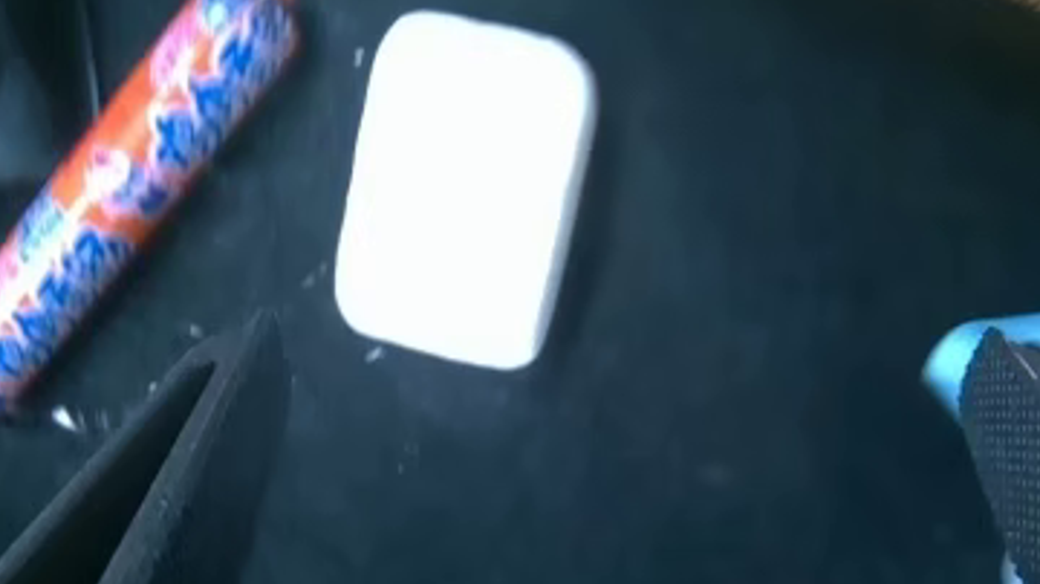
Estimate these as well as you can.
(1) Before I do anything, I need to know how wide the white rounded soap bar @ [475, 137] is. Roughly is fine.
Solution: approx. 60mm
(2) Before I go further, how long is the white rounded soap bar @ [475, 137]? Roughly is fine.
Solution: approx. 86mm
